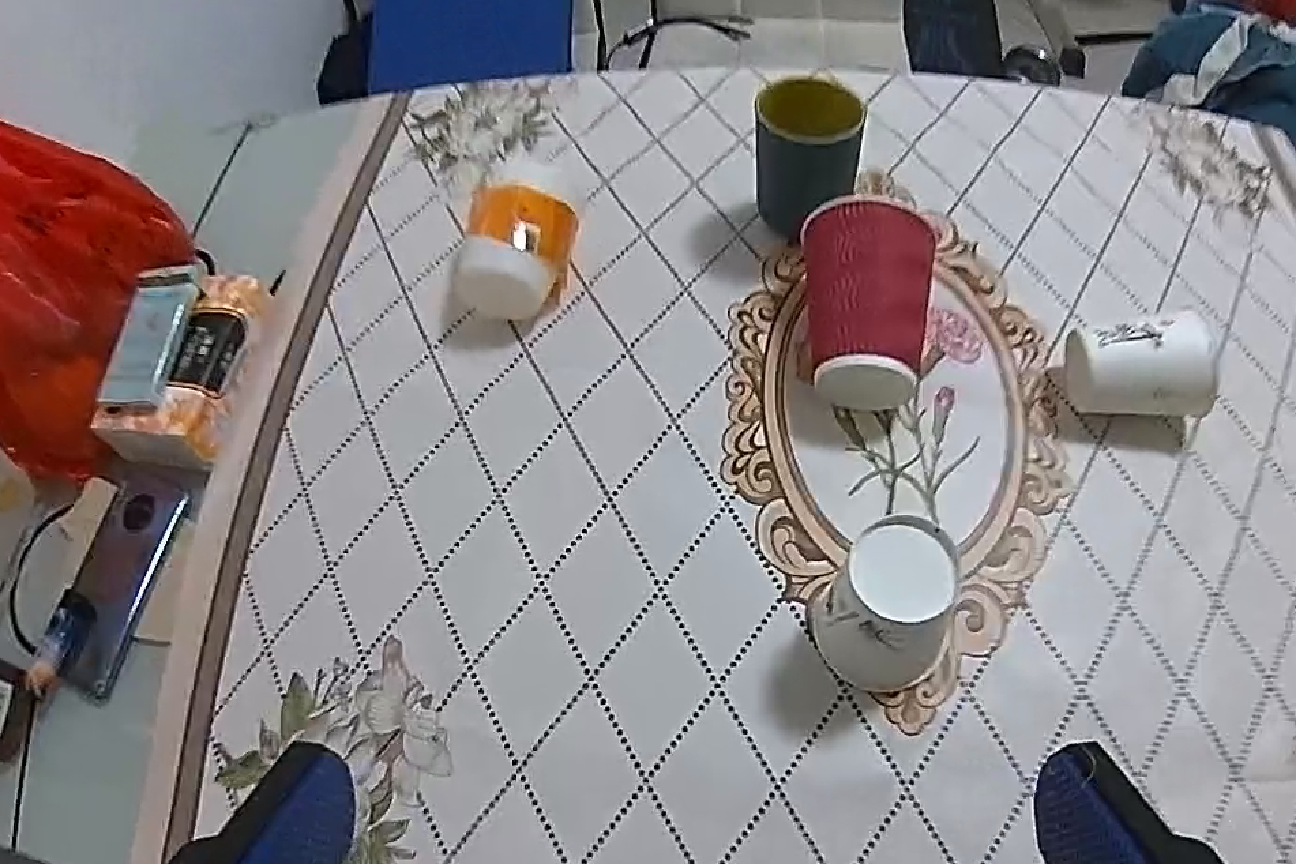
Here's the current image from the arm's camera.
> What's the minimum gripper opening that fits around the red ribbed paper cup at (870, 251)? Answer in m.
0.070 metres
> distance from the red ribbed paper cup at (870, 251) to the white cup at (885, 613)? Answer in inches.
8.8 inches
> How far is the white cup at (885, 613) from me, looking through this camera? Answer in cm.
35.2 centimetres
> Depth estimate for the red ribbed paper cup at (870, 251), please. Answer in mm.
462 millimetres
